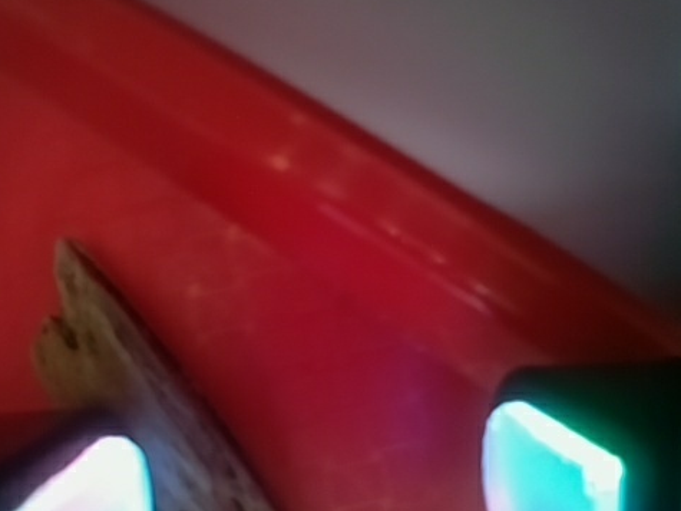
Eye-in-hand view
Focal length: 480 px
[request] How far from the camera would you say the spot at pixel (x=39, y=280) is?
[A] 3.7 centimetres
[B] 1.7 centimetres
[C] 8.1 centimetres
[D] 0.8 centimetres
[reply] [C] 8.1 centimetres
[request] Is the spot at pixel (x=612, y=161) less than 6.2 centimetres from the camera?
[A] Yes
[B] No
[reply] [B] No
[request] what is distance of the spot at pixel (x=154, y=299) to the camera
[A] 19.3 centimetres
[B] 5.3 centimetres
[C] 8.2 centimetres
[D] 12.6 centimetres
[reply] [C] 8.2 centimetres
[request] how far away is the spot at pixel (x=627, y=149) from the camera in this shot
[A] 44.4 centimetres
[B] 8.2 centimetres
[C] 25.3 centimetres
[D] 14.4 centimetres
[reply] [B] 8.2 centimetres
